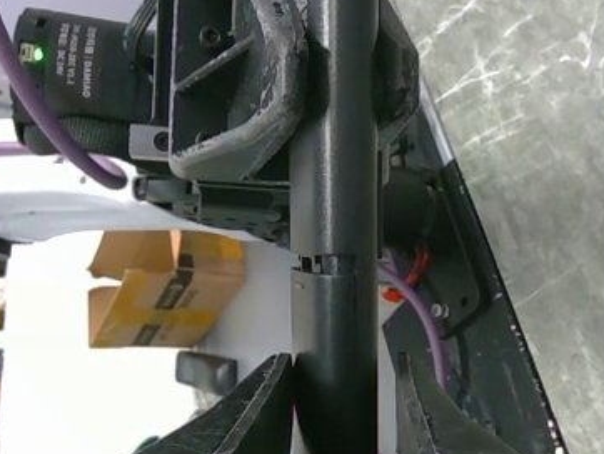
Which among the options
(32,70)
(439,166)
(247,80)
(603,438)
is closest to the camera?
(247,80)

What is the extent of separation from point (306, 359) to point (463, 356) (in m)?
0.334

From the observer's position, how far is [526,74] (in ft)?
1.399

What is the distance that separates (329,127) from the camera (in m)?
0.123

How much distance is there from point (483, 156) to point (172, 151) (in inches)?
12.15

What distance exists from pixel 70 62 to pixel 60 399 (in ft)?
5.392

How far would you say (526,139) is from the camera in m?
0.417

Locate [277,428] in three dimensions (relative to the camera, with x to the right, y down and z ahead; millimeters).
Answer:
(-4, 37, 120)

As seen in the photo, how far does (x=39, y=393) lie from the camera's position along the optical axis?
1939mm

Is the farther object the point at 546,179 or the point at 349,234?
the point at 546,179

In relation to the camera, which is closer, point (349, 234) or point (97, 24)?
point (349, 234)

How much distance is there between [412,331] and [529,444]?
13.9 centimetres

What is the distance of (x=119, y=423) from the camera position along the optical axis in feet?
4.153

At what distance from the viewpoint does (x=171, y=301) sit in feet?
2.623

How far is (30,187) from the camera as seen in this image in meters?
0.391

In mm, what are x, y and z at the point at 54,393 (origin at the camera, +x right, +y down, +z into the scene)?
(-671, 454, 1819)

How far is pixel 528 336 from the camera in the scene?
38.9 cm

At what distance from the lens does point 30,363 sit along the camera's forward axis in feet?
6.952

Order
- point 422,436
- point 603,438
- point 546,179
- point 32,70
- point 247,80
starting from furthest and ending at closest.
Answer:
point 546,179 → point 603,438 → point 32,70 → point 247,80 → point 422,436

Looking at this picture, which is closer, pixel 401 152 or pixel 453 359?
pixel 453 359

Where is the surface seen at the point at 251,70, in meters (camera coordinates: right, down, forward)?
(-0.012, -0.038, 0.168)

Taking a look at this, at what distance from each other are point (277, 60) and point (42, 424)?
1938mm

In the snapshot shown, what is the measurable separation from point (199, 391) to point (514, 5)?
0.642 meters
